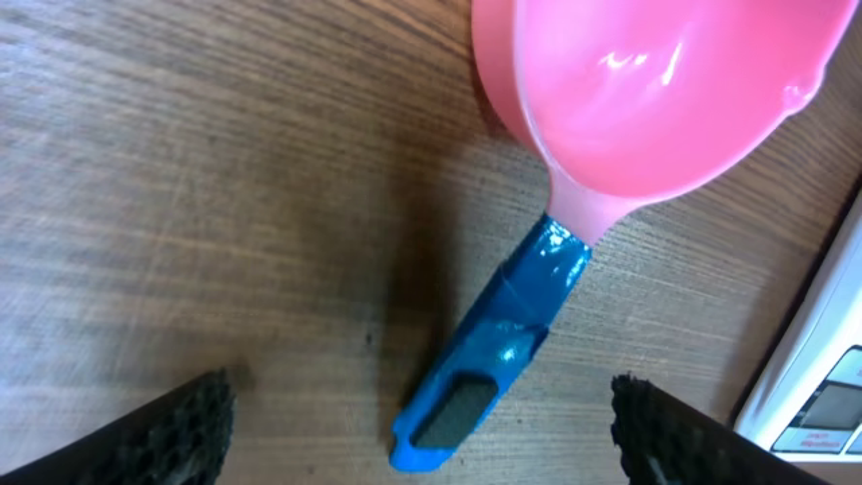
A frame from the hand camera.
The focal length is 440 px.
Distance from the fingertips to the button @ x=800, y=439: 193mm.
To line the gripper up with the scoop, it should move 54mm to the right and 59mm up.
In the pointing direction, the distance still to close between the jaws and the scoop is 44mm.
